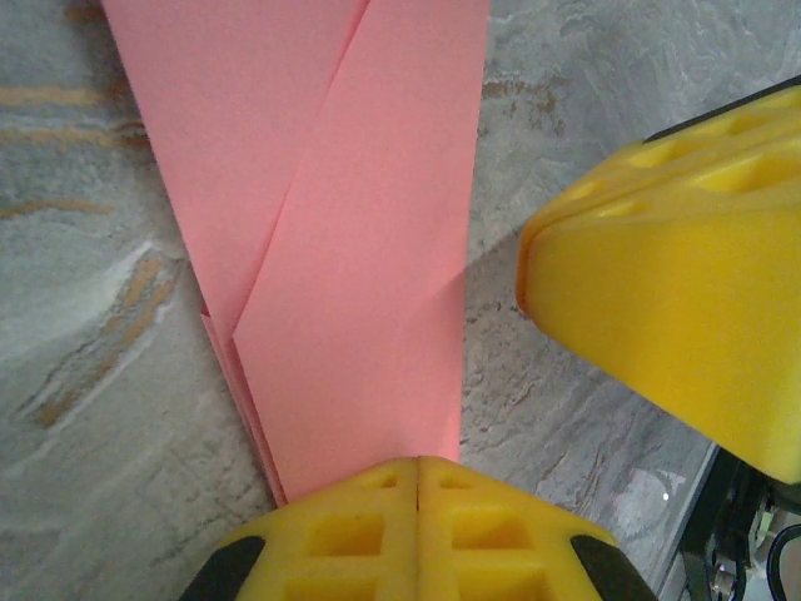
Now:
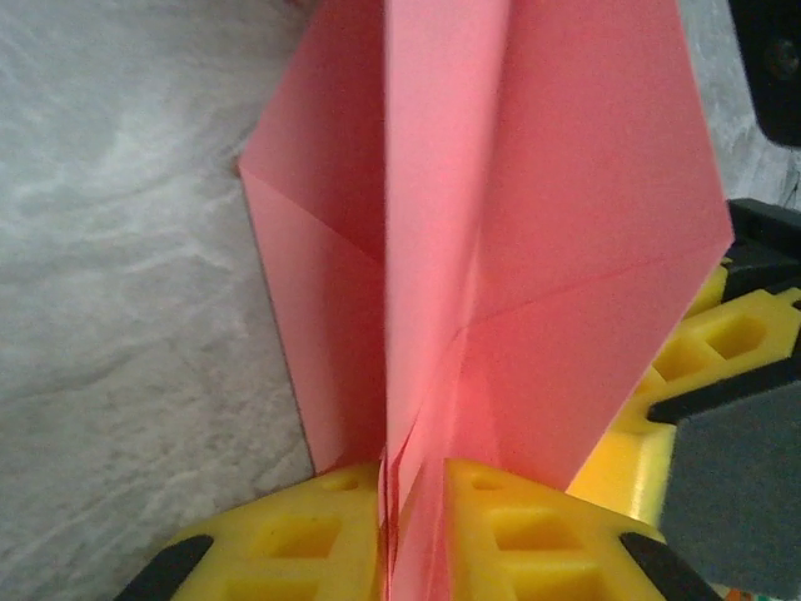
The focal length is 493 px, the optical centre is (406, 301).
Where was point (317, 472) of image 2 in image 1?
on the gripper
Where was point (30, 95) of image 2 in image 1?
out of view
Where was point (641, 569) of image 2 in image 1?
on the gripper
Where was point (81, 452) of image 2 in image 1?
out of view
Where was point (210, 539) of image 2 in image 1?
on the gripper
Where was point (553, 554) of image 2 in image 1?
on the gripper
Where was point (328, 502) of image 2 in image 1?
on the gripper
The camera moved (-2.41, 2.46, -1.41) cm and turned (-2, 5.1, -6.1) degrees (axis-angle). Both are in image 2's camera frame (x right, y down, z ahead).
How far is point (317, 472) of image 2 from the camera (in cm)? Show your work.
Same point in image 1: it moves with the camera, so can't triangulate
Estimated depth: about 8.7 cm
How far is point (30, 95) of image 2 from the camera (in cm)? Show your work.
Same point in image 1: out of view, so can't triangulate
Estimated depth: about 4.9 cm
